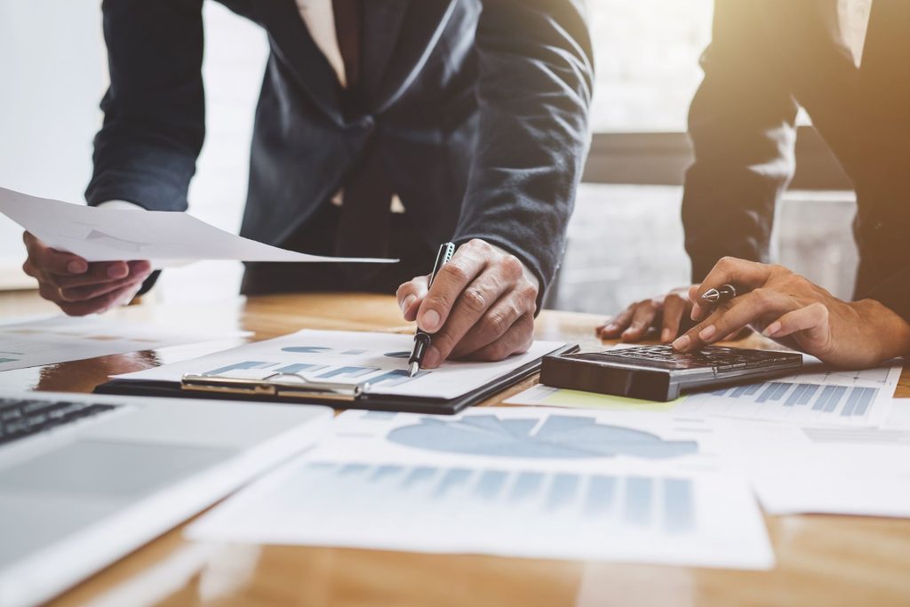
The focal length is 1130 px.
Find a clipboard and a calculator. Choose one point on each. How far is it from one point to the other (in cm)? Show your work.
Clipboard: at (315, 388), depth ≈ 66.0 cm
Calculator: at (665, 370), depth ≈ 70.2 cm
Gap across the image ≈ 21.2 cm
Depth gap = 70.2 - 66.0 = 4.2 cm
Distance = sqrt(gap across the image^2 + depth gap^2) = sqrt(21.2^2 + 4.2^2) = 21.6 cm
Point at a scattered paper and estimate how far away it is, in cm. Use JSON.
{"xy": [510, 490], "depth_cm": 52.9}
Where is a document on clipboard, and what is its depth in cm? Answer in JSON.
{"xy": [336, 373], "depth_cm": 73.4}
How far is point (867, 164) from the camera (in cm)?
99.8
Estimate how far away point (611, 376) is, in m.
0.710
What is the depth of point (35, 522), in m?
0.455
